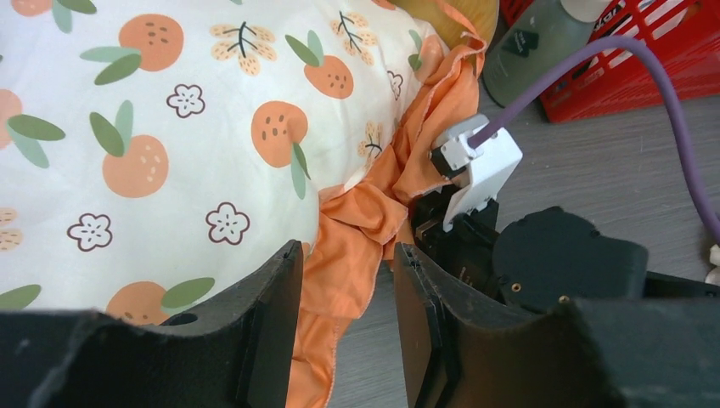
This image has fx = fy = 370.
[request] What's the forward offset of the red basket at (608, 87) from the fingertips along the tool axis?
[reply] Roughly 0.275 m.
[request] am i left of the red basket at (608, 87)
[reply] Yes.
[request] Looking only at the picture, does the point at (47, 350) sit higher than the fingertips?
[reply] No.
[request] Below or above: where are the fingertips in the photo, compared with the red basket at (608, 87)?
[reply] Below.
